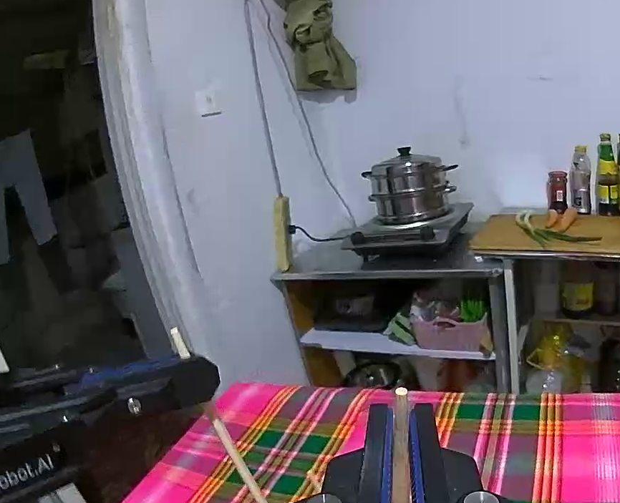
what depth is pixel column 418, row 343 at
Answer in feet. 4.2ft
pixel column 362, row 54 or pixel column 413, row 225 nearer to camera pixel column 413, row 225
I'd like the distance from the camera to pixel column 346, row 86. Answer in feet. 5.2ft
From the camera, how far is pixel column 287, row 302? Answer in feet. 4.9ft
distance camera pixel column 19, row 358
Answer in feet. 8.4ft
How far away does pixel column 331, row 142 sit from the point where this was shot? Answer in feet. 5.7ft
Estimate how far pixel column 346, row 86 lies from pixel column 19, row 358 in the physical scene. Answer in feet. 9.0ft
